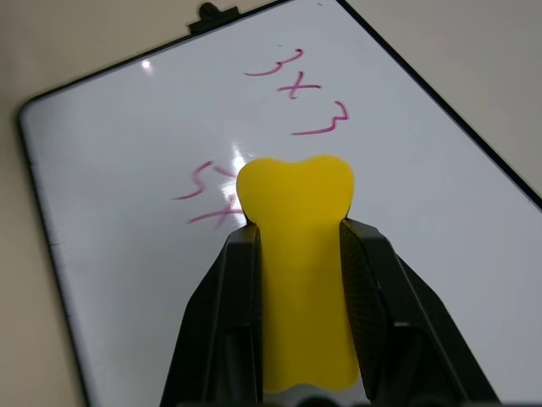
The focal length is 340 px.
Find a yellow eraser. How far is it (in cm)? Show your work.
Position in the image: (296, 263)
Edges: (294, 162), (303, 383)
Size in pixels = √((303 - 294)² + (383 - 162)²) = 221 px
Physical size ≈ 6.3 cm
Depth = focal length × physical size / size in pixels = 340 × 6.3 / 221 = 9.7 cm
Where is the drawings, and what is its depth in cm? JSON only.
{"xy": [295, 88], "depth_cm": 19.6}
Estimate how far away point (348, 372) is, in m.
0.08
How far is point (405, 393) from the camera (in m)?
0.07
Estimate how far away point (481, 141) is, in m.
0.18
